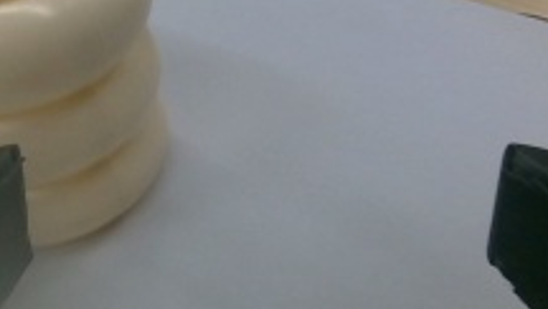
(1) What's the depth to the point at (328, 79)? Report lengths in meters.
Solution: Its depth is about 0.28m.
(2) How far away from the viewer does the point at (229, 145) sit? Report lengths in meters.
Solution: Its depth is about 0.25m.
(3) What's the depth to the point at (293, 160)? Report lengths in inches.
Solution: It's roughly 9in from the lens.
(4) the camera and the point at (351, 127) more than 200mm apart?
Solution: Yes.
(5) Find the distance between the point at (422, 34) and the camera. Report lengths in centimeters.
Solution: 31cm from the camera.
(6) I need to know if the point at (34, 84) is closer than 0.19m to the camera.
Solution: Yes.
